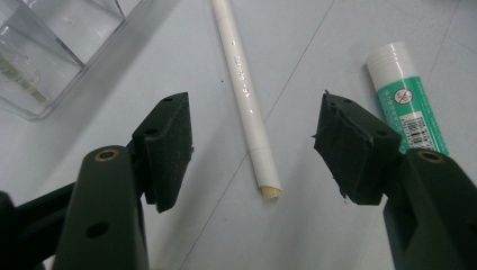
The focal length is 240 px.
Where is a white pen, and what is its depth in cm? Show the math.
Position in the image: (248, 101)
Endpoints: (237, 100), (255, 95)
Size in pixels = √((255 − 237)² + (100 − 95)²) = 19 px
Real size ≈ 1.2 cm
Distance from the camera = focal length × real size ÷ size in pixels = 240 × 1.2 ÷ 19 = 15.2 cm
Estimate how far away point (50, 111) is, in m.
0.14
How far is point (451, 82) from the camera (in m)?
0.18
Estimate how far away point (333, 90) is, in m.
0.17
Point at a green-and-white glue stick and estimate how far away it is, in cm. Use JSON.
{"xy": [406, 96], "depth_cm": 14.8}
